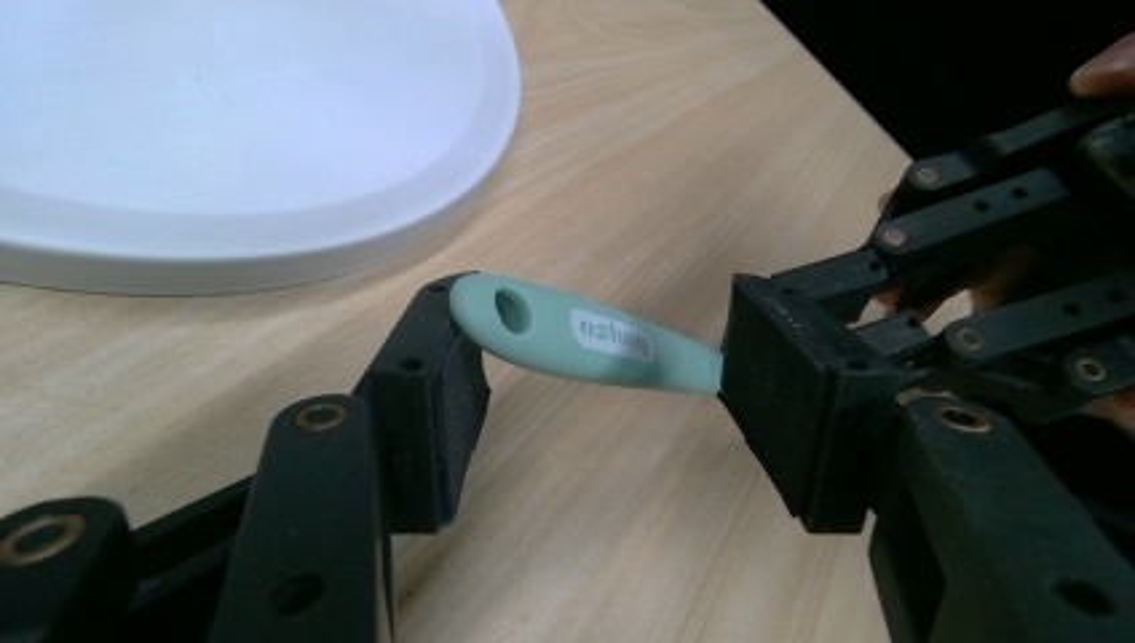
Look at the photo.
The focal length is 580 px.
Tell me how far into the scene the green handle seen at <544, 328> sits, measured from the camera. around 88 mm
